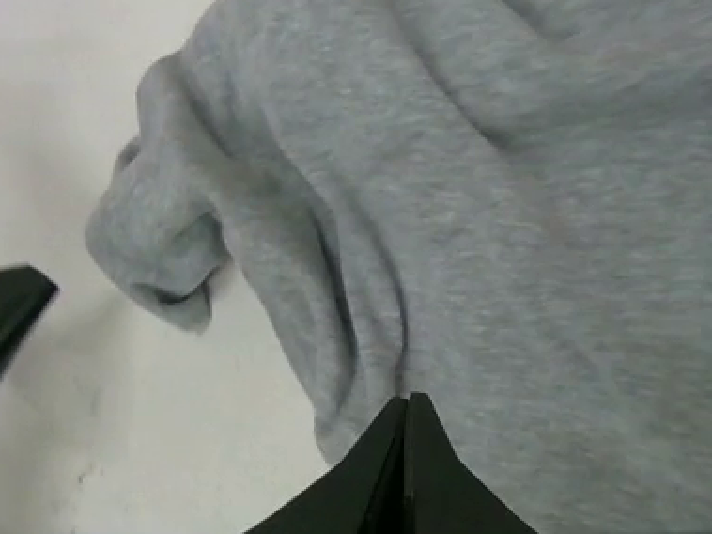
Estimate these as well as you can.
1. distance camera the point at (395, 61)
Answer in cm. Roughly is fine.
23 cm.
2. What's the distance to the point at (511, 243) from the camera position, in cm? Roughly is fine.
Somewhere near 24 cm.
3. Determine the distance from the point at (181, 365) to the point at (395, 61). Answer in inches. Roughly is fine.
It's about 8 in.
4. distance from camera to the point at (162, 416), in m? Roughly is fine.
The point at (162, 416) sits about 0.39 m away.
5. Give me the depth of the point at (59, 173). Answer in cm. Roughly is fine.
49 cm or so.
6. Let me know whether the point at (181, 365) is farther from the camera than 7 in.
yes
